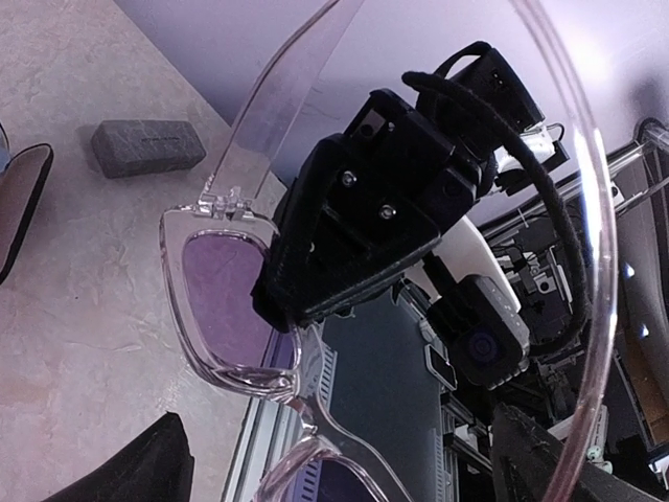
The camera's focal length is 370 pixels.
Prompt: For pointing straight at the grey case @ (129, 146), is the needed shift up or down in the camera frame?
Response: up

Prompt: Along the approach axis only, how far from the fingertips to the grey case @ (129, 146)?
Response: 328 mm

Prompt: left or right of the jaws: the grey case @ (129, 146)
Response: left

